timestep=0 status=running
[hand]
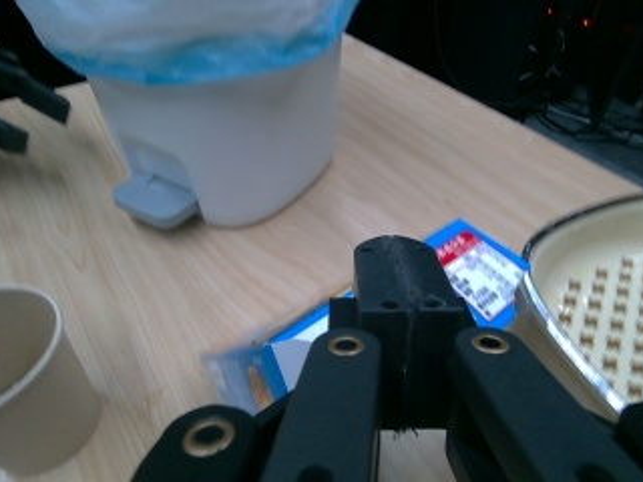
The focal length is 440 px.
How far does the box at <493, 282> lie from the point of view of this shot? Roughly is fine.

About 322 millimetres from the camera.

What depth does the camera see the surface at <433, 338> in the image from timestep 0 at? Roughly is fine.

Around 79 millimetres.

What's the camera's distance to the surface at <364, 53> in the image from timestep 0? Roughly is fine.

The depth is 651 millimetres.

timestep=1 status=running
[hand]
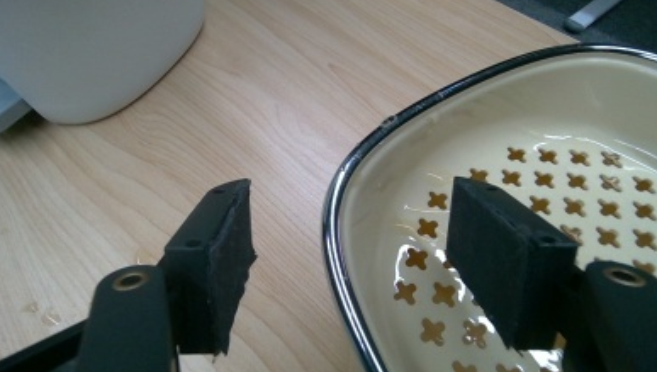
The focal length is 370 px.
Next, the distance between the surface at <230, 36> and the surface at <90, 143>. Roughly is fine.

Around 146 millimetres, point to point.

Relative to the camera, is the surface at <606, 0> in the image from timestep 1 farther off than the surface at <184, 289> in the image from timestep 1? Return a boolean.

True

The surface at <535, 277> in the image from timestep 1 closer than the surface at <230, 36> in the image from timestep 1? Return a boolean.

True

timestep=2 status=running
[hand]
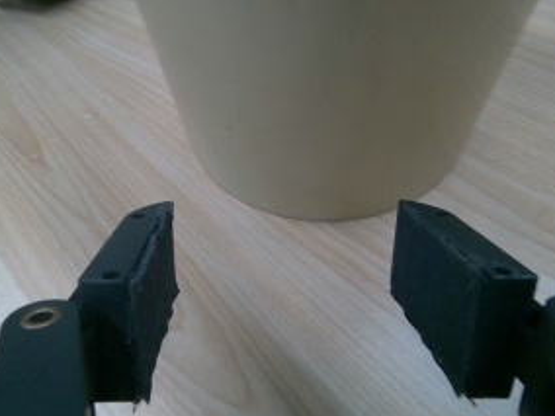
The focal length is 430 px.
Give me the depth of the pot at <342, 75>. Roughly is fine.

Looks like 123 millimetres.

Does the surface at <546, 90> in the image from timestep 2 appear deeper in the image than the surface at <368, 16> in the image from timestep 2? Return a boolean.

True

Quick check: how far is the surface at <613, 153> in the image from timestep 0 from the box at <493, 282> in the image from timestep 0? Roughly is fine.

Approximately 1687 millimetres.

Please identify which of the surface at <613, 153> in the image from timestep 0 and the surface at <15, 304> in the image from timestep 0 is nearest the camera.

Pretty sure it's the surface at <15, 304> in the image from timestep 0.

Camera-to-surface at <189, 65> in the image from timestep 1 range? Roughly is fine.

Maybe 302 millimetres.

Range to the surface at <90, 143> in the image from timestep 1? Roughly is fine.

Maybe 258 millimetres.

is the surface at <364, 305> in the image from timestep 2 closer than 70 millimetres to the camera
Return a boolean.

False

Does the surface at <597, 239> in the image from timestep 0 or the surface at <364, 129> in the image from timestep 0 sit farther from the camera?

The surface at <364, 129> in the image from timestep 0 is further.

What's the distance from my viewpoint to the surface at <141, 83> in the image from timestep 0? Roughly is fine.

It's roughly 274 millimetres from the lens.

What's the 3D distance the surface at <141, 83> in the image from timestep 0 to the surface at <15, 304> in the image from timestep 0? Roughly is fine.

approx 143 millimetres

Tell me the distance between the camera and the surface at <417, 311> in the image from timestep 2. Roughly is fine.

94 millimetres from the camera.

